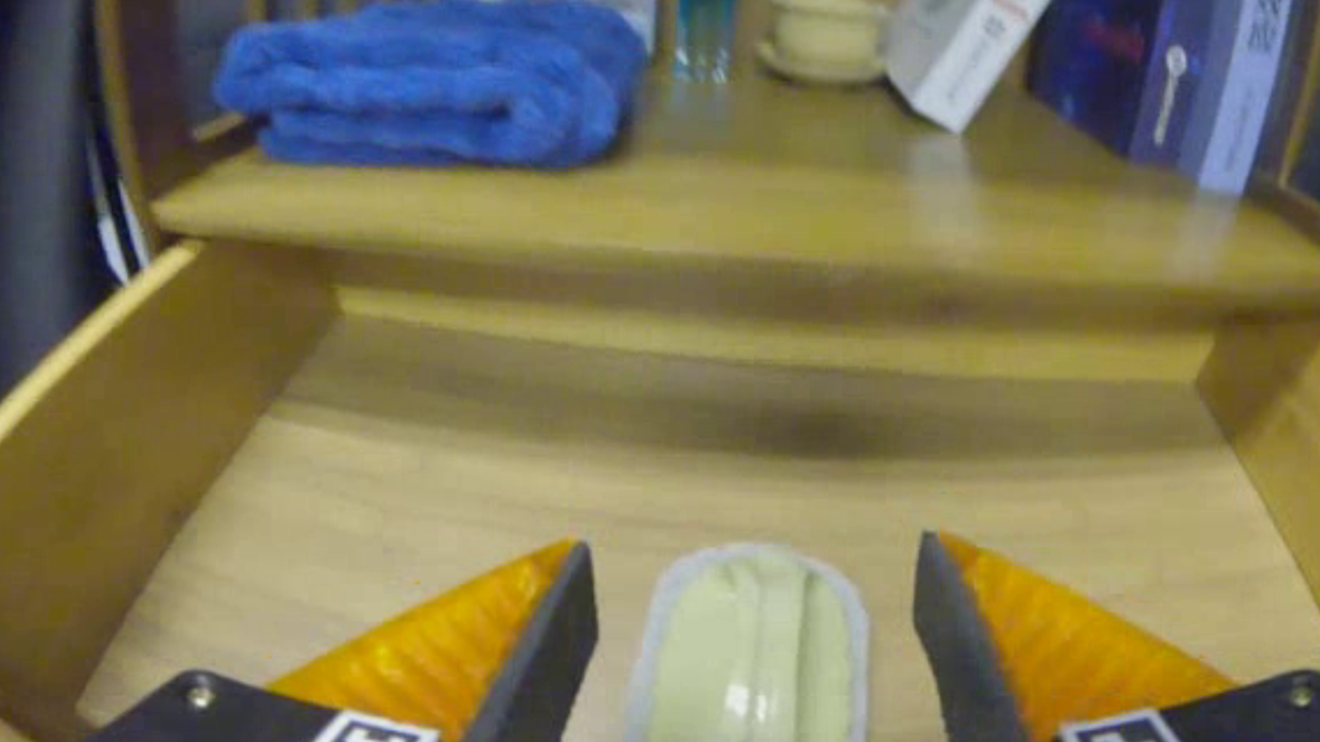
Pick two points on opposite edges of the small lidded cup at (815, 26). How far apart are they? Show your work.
Real size ≈ 7.2 cm
Opposite edges: (770, 25), (883, 30)
Size in the image = √((883 − 770)² + (30 − 25)²) = 113 px
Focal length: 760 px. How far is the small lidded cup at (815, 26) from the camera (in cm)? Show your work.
Depth = focal length × real size ÷ size in the image = 760 × 7.2 ÷ 113 = 48.4 cm
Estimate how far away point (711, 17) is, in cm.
46.9
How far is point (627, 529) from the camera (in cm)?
28.1
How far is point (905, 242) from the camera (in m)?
0.276
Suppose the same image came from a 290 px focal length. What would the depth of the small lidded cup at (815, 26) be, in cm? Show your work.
Depth = focal length × real size ÷ size in the image = 290 × 7.2 ÷ 113 = 18.5 cm
